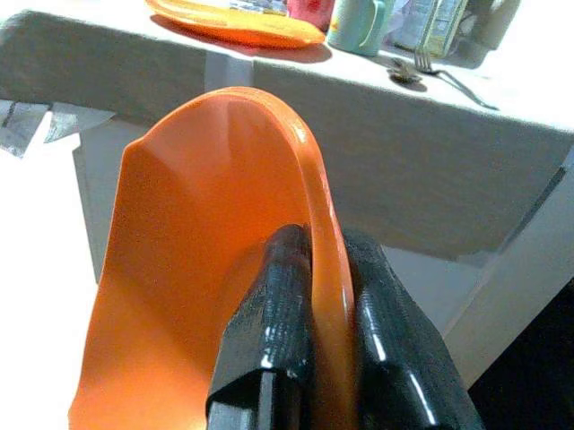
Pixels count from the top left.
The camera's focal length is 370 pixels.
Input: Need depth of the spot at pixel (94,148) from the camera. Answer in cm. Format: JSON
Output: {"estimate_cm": 41.0}
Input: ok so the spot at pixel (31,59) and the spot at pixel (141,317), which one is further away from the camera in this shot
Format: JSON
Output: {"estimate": "spot at pixel (31,59)"}
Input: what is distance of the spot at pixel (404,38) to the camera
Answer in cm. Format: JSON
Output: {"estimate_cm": 61.3}
